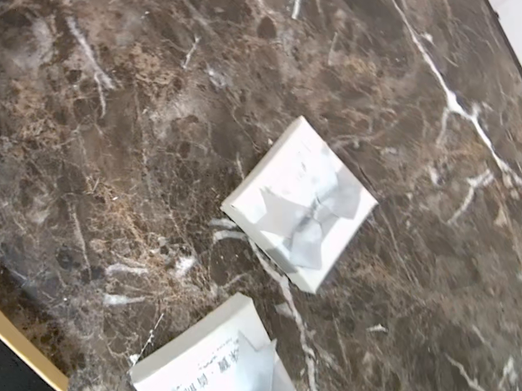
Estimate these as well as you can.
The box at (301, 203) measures 7.3 cm across.
